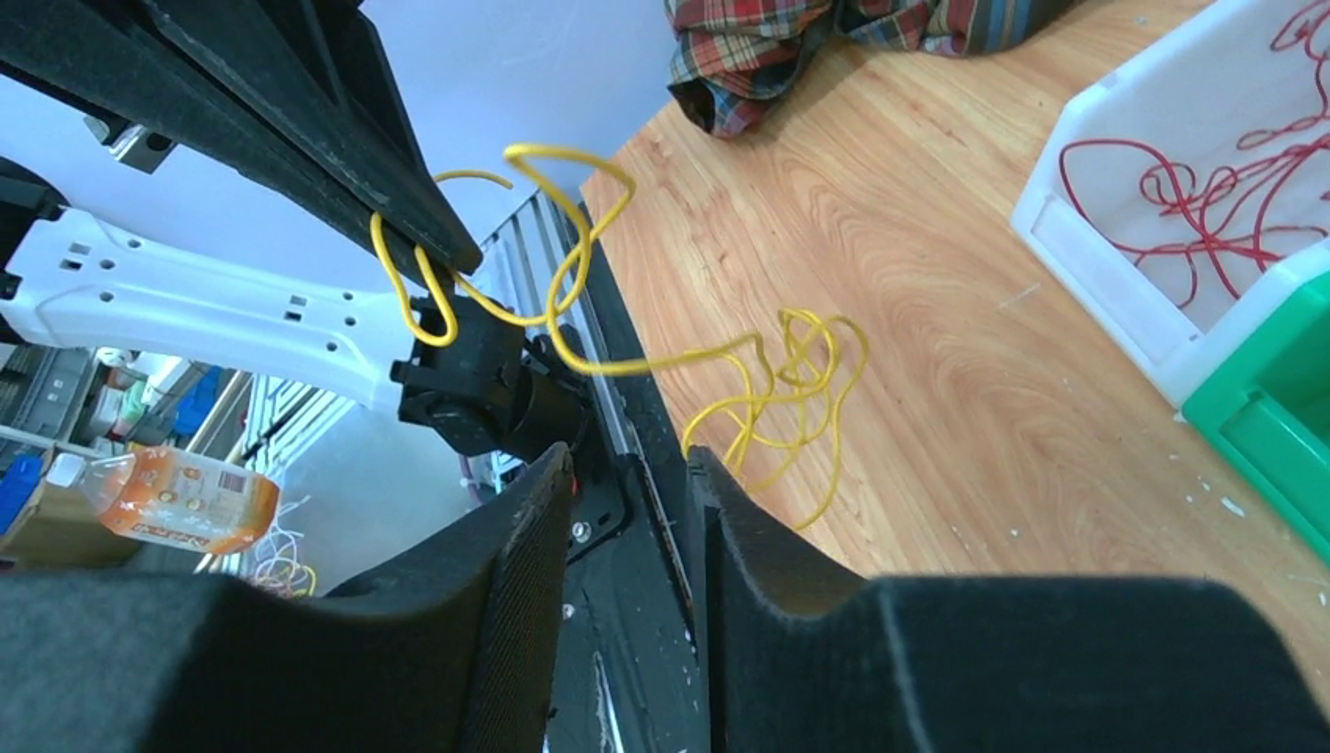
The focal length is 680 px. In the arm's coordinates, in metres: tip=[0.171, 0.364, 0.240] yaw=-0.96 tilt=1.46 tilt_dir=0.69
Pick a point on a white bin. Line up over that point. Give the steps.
White bin: at (1216, 98)
Spot straight below the gripper: (940, 636)
Gap right in the image ~ 0.175 m
Gap up in the image ~ 0.192 m
Image right, in the arm's axes = (cos(yaw), sin(yaw)) = (cos(-0.96), sin(-0.96)) = (0.574, -0.819)
Image up, in the arm's axes = (-sin(yaw), cos(yaw)) = (0.819, 0.574)
Move = gap right * image right + gap up * image up = 0.175 * (0.574, -0.819) + 0.192 * (0.819, 0.574) = (0.258, -0.033) m
Target = tip + move = (0.171, 0.364) + (0.258, -0.033) = (0.429, 0.331) m
Length of the move = sqrt(0.258**2 + (-0.033)**2) = 0.260 m
Lined up before the move (within 0.02 m)? 0.260 >= 0.02, so no
